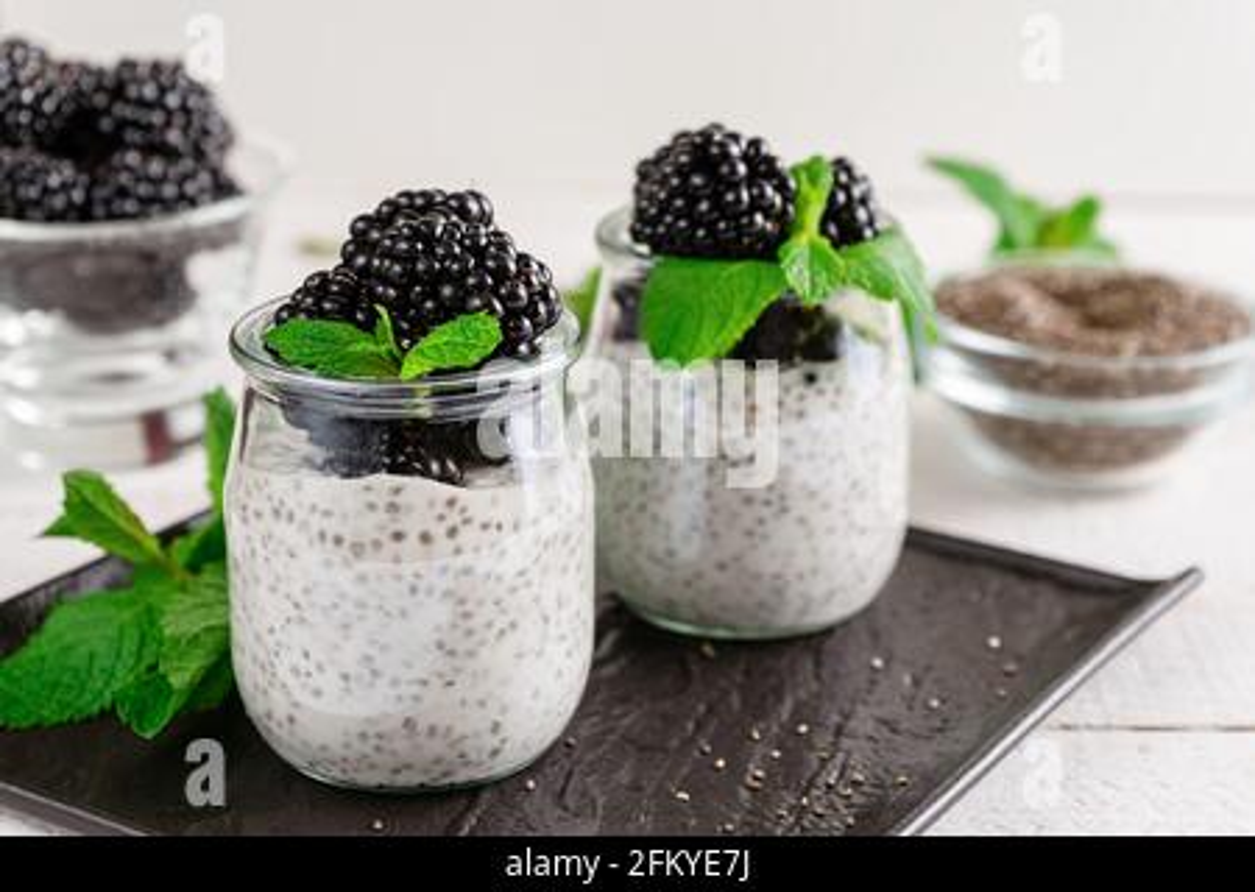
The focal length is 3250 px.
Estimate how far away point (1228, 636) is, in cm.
76.5
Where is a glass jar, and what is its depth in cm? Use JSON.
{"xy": [411, 567], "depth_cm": 63.5}
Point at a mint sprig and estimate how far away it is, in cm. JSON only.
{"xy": [383, 347], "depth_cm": 62.5}
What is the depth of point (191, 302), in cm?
90.3
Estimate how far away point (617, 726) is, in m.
0.695
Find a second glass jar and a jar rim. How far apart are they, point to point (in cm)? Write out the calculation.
Second glass jar: at (776, 519), depth ≈ 71.8 cm
Jar rim: at (402, 391), depth ≈ 62.3 cm
Offset in the image plane ≈ 8.1 cm
Depth offset = 71.8 - 62.3 = 9.5 cm
Distance = √(offset in the image plane² + depth offset²) = √(8.1² + 9.5²) = 12.5 cm
